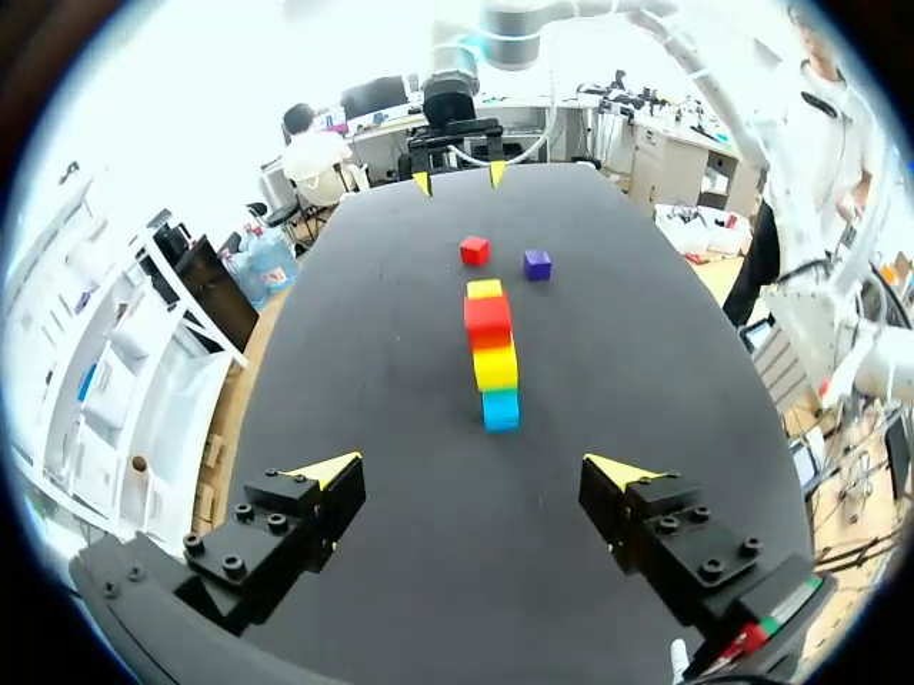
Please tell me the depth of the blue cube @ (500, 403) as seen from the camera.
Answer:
0.26 m
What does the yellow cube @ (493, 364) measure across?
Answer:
0.03 m
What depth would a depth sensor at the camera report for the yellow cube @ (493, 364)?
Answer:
0.22 m
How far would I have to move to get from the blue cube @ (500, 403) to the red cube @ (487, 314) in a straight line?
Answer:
0.09 m
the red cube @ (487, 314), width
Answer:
0.03 m
